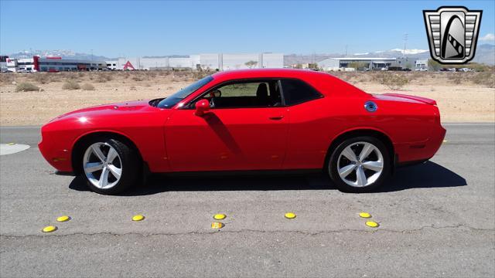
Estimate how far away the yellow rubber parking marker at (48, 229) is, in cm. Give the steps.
Edges: (41, 230), (57, 227)
Actual span across the line of sight: about 15.6 cm
Span in pixels = sqrt((57 - 41)^2 + (230 - 227)^2) = 16 px
Focal length: about 370 px
Distance from the camera = focal length * actual span / span in pixels = 370 * 15.6 / 16 = 360.8 cm
